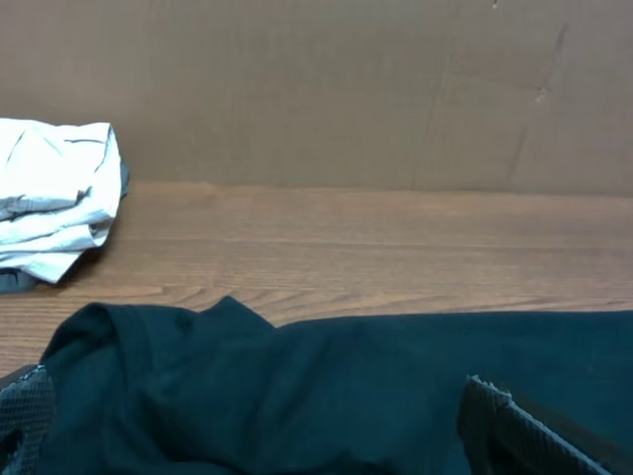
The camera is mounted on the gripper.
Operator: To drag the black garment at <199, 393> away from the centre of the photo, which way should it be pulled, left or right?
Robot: left
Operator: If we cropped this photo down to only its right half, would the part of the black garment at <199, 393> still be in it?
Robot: no
